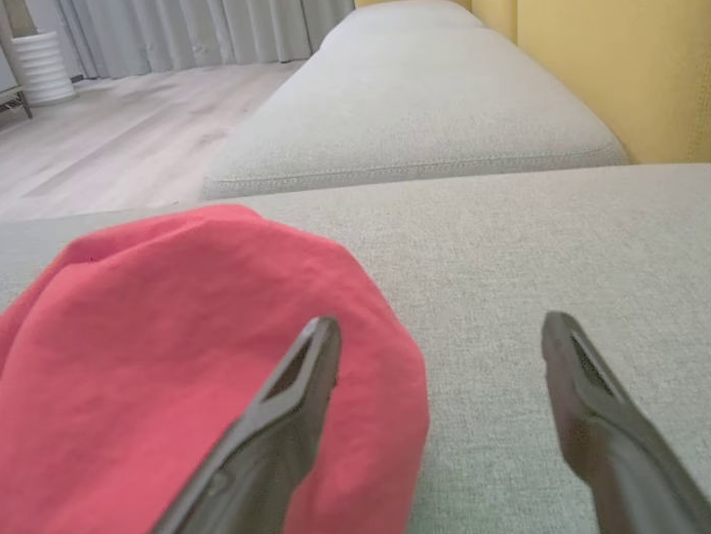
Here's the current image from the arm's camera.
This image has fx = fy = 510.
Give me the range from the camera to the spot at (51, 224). The camera is 467 millimetres from the spot at (51, 224).
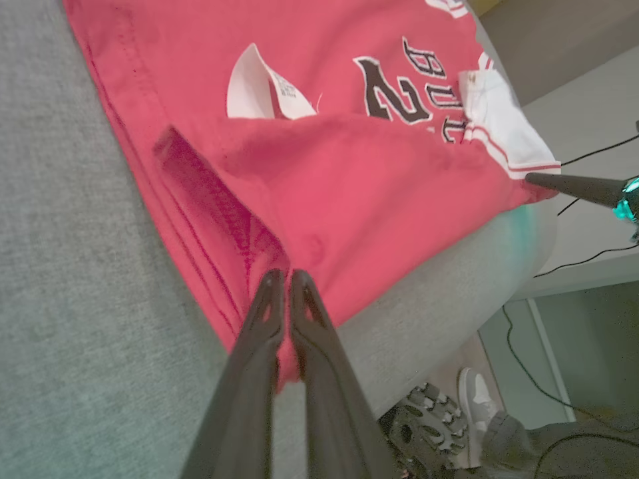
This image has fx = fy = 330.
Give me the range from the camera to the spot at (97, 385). The camera is 96 millimetres from the spot at (97, 385).
